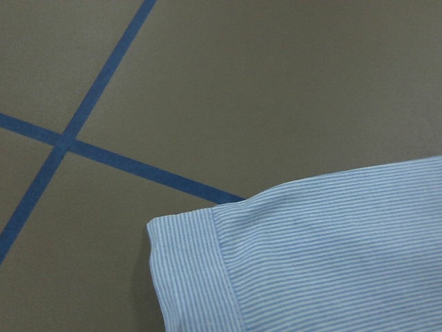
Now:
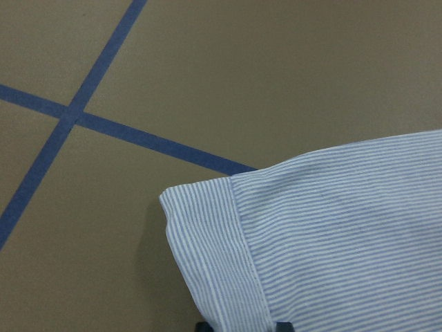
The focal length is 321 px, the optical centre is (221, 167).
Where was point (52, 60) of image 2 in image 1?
[48, 90]
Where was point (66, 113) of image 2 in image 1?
[60, 140]
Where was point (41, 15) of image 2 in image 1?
[38, 47]
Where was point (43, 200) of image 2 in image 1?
[38, 222]
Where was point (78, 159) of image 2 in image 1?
[70, 183]
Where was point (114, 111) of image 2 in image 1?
[104, 139]
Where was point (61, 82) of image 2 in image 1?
[56, 111]
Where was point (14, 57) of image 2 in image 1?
[13, 88]
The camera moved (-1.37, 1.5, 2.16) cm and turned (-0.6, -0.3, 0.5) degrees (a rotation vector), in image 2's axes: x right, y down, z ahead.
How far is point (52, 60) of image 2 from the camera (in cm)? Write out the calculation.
In image 1: (48, 90)
Lens distortion: small
Without the rotation = (48, 90) rotated by (0.6, 0.3, -0.5) degrees = (49, 88)
Parallax in y = 88 - 60 = 28 px
Pixels from centre = 88 - 167 = -79 px
Depth = (focal length * move down - pixels from centre * move ahead) / parallax = (321 * 1.5 - (-79) * 2.16) / 28 = (481.5 - (-170.64)) / 28 = 652.14 / 28 = 23.3 cm
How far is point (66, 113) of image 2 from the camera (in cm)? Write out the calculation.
In image 1: (60, 140)
Lens distortion: small
Without the rotation = (60, 140) rotated by (0.6, 0.3, -0.5) degrees = (62, 138)
Parallax in y = 138 - 113 = 25 px
Pixels from centre = 138 - 167 = -29 px
Depth = (focal length * move down - pixels from centre * move ahead) / parallax = (321 * 1.5 - (-29) * 2.16) / 25 = (481.5 - (-62.64)) / 25 = 544.14 / 25 = 21.8 cm
